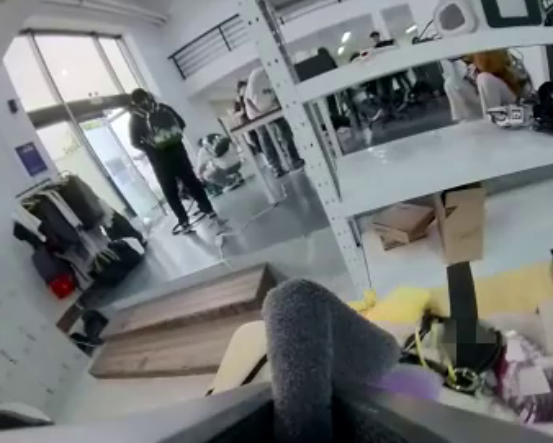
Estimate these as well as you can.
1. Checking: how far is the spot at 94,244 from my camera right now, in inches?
around 109.7 in
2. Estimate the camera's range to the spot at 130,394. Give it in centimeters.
around 138.0 cm
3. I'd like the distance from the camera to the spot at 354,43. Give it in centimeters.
around 476.6 cm
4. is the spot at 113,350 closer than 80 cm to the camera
no
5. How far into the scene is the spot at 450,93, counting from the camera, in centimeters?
around 177.2 cm
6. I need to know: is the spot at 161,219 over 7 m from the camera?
no
